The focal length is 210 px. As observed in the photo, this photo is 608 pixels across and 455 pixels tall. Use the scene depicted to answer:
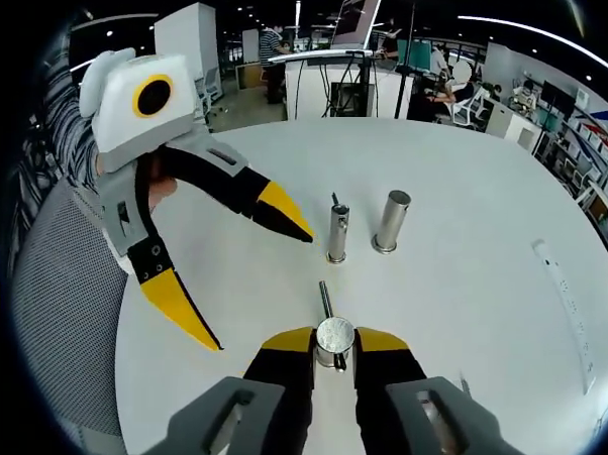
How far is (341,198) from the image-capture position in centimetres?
26.2

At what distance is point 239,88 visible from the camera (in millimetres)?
3821

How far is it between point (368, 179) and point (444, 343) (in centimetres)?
23.0

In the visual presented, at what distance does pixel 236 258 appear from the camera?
20.9 cm

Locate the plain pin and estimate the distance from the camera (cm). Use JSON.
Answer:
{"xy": [393, 221], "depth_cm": 17.3}

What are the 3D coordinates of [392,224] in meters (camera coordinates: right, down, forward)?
(0.077, -0.003, 0.176)

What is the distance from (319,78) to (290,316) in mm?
2048

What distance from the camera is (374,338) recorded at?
92mm

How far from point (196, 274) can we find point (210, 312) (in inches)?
1.84

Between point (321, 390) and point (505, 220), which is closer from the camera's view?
point (321, 390)

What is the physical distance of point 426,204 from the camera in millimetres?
249

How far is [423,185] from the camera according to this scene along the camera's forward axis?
0.912 feet

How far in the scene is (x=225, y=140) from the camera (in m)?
0.414

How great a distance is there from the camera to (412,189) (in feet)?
0.890

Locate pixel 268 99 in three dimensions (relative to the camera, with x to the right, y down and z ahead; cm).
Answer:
(-63.8, -213.2, 308.3)

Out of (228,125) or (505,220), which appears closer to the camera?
(505,220)

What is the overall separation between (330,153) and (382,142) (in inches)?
4.63

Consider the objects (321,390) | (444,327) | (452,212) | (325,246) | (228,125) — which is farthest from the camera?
(228,125)
